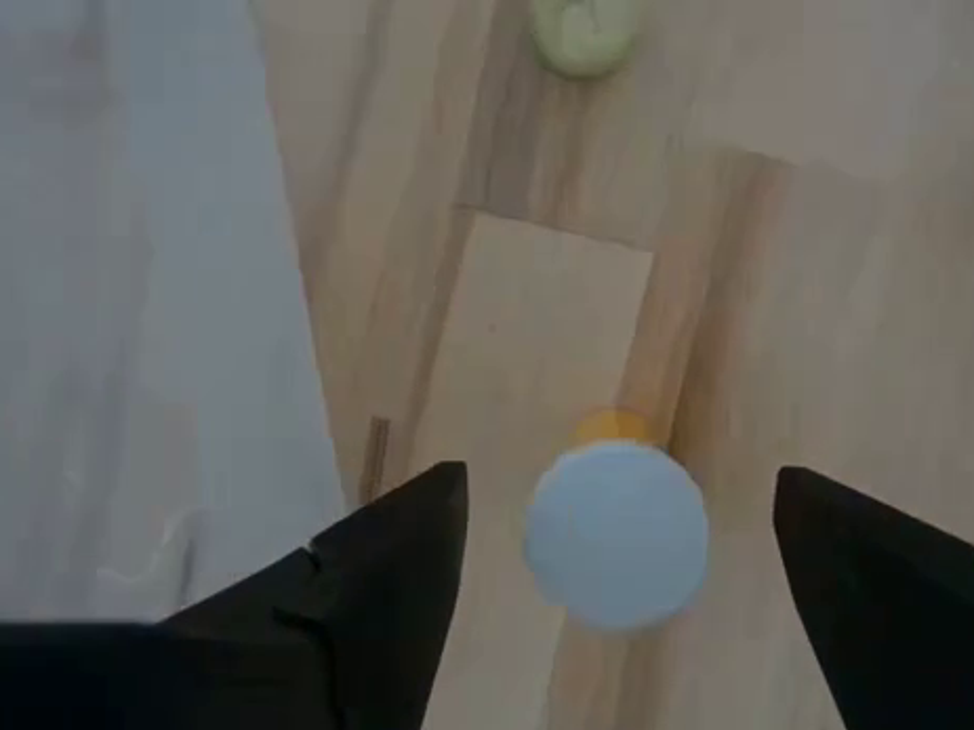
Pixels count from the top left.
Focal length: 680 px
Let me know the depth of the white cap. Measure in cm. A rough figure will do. 10 cm.
